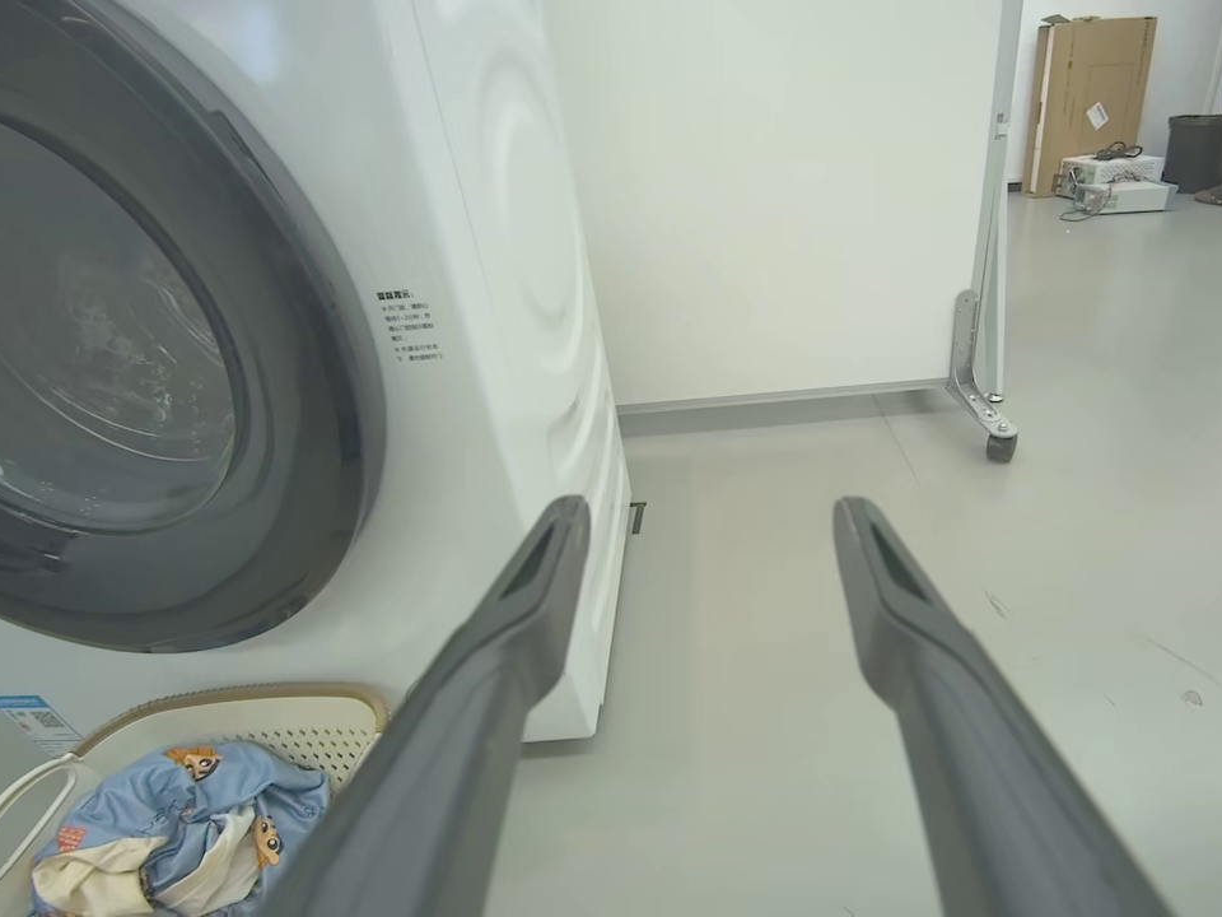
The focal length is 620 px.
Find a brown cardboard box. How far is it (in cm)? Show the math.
Pixel: (1090, 49)
Edge pixels: (1032, 100), (1141, 111)
Span in the image = √((1141 − 1032)² + (111 − 100)²) = 110 px
Physical span ≈ 41.1 cm
Distance from the camera = focal length × physical span / span in the image = 620 × 41.1 / 110 = 231.7 cm
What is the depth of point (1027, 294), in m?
1.591
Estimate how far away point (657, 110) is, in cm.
83.2
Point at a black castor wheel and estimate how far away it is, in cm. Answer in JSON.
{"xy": [999, 447], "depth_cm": 94.7}
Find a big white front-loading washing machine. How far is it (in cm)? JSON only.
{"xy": [242, 392], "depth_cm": 38.4}
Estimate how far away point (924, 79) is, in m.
0.811
